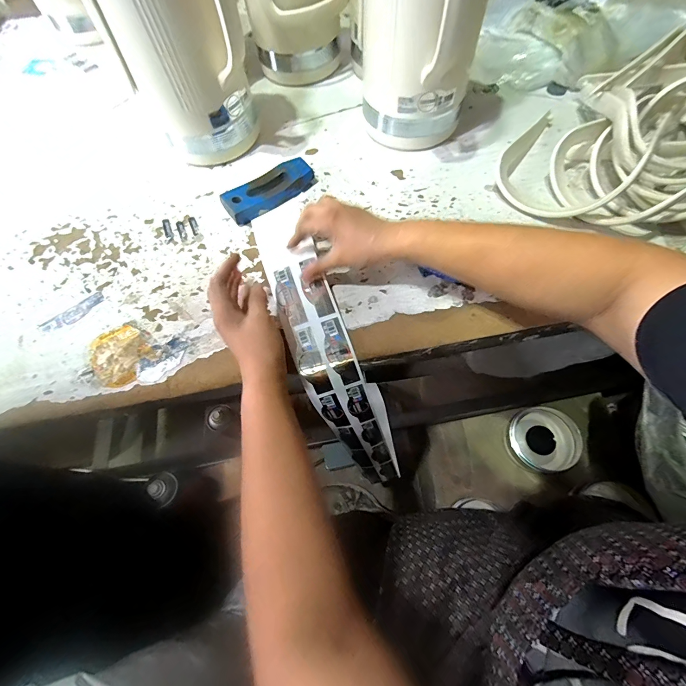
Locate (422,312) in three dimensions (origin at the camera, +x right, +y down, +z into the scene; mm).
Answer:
(97, -38, 419)

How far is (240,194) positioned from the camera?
1.601 feet

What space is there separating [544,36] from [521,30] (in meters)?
0.044

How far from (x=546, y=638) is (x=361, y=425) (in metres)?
0.285

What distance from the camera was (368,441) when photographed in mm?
534

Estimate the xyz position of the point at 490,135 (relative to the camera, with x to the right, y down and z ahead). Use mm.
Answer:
(235, -331, 544)

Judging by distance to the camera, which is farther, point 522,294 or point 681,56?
point 681,56

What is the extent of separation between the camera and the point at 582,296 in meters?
0.313

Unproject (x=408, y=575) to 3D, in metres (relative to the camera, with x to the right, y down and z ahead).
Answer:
(0.072, 0.256, 0.374)

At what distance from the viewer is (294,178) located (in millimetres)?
498

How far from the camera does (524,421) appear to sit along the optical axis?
2.868ft

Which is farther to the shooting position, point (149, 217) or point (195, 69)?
point (149, 217)

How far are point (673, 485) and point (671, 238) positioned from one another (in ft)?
1.229

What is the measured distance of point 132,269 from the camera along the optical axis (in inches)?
18.46

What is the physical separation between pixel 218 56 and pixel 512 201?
430 mm

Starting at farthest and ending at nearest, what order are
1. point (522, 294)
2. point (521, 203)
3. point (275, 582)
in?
point (521, 203) > point (522, 294) > point (275, 582)

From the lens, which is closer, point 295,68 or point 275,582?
point 275,582

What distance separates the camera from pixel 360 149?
21.51 inches

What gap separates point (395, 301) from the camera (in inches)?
16.68

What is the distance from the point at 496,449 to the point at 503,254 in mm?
681

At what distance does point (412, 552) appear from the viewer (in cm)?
39.2

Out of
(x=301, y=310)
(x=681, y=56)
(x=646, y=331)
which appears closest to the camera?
(x=646, y=331)

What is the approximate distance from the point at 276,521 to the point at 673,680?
24.4 centimetres
